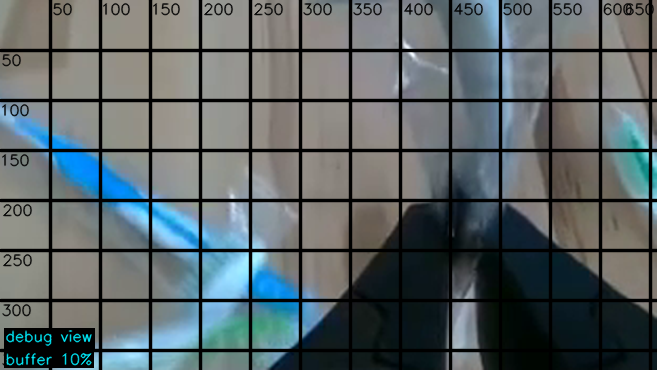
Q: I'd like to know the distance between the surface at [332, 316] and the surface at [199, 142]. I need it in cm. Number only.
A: 20.2
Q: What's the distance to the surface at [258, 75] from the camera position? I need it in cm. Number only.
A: 27.2
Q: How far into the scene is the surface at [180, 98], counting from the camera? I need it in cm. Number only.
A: 27.3
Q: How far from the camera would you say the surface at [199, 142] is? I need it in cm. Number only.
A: 26.4
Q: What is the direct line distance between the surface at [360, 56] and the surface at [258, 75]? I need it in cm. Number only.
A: 4.1
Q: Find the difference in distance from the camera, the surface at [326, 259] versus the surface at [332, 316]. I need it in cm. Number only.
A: 17.0
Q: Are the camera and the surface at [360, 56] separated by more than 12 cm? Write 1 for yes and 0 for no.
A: 1
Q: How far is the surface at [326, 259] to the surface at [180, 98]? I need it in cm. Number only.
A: 8.8
